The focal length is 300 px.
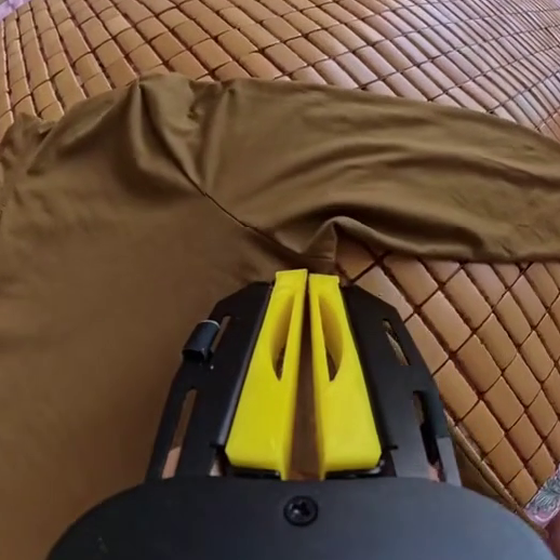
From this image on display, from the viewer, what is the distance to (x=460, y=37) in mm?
218

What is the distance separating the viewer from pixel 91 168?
0.174 metres

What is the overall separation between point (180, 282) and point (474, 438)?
204mm

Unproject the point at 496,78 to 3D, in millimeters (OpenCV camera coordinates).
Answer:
(209, -200, 209)

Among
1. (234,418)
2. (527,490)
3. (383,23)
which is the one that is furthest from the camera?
(383,23)

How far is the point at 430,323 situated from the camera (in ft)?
0.542

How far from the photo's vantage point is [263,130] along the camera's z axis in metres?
0.184

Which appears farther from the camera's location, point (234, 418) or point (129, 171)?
point (129, 171)

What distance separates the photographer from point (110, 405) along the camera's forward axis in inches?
6.15

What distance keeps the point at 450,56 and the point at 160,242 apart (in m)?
0.300

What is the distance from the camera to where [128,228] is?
172 millimetres

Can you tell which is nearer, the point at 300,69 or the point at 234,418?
the point at 234,418

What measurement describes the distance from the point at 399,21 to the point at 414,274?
10.15 inches

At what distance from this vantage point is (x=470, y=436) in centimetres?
15.3

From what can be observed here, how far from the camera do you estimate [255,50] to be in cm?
20.0

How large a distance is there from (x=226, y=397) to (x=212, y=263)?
0.107m

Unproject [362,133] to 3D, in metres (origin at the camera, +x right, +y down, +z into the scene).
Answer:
(0.055, -0.100, 0.187)

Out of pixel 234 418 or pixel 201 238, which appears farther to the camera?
pixel 201 238

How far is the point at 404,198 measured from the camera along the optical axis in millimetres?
177

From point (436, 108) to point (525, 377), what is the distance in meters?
0.213

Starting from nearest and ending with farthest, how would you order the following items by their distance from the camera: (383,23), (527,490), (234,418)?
1. (234,418)
2. (527,490)
3. (383,23)

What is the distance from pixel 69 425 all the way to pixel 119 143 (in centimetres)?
18.0

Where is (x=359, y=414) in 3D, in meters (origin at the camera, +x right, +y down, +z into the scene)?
(0.019, 0.033, 0.068)
